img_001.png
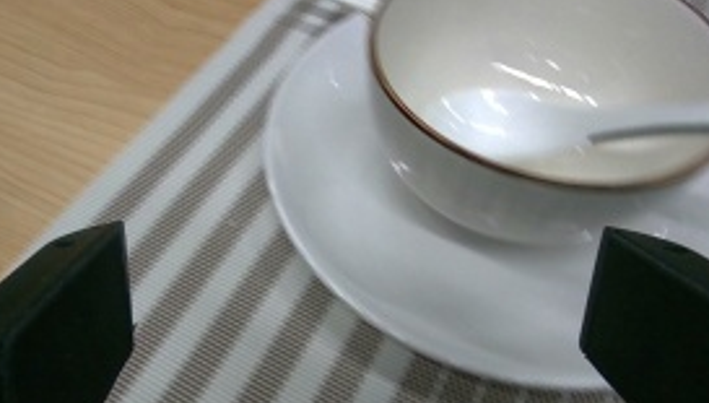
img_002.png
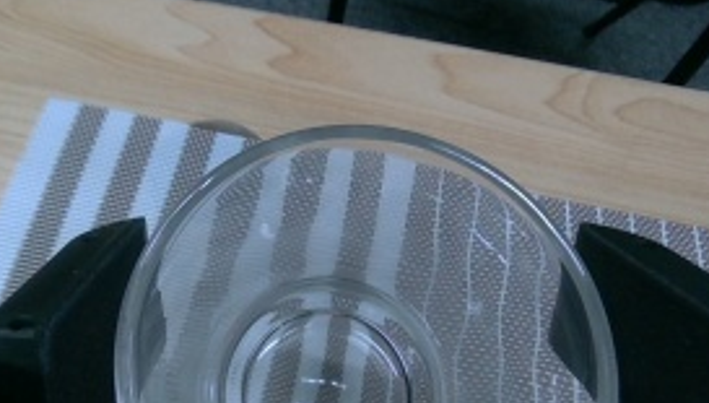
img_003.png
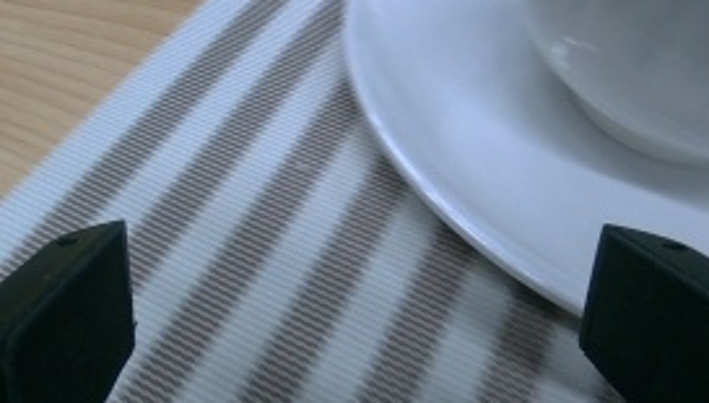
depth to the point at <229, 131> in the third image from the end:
0.255 metres
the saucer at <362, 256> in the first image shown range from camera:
0.212 metres
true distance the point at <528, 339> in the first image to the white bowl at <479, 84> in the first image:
0.098 metres
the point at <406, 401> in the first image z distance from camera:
0.189 metres
